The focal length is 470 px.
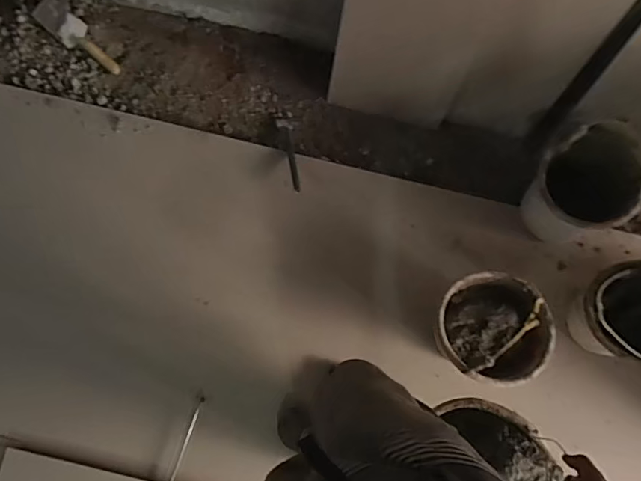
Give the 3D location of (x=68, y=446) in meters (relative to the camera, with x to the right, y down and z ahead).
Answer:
(-0.710, 0.580, 1.224)

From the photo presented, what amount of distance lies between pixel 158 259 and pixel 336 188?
1.753 feet

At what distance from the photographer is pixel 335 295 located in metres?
1.392

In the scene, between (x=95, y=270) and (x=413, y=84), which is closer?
(x=95, y=270)

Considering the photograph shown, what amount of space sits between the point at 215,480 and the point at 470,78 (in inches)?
50.37

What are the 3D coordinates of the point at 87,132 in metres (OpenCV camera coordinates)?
(-0.667, -0.301, 1.346)

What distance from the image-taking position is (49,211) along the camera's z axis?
1.264 metres

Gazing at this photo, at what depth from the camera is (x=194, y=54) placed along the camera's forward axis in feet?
4.816

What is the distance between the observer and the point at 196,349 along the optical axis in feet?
4.250

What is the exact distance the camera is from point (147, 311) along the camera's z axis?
4.190 feet

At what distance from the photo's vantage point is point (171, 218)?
1330 mm

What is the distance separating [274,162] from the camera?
134.0 centimetres

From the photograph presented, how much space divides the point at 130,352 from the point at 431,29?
1.158m

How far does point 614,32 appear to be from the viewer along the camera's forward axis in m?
1.167

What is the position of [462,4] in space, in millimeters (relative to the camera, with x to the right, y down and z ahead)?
(335, -559, 1253)

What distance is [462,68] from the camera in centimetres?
136.9

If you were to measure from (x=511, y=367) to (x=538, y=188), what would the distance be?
460mm

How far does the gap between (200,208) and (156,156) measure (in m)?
0.187

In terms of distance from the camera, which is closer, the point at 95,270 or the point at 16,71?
the point at 95,270

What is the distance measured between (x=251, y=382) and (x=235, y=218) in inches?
18.83

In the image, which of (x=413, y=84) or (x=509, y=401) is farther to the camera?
(x=413, y=84)
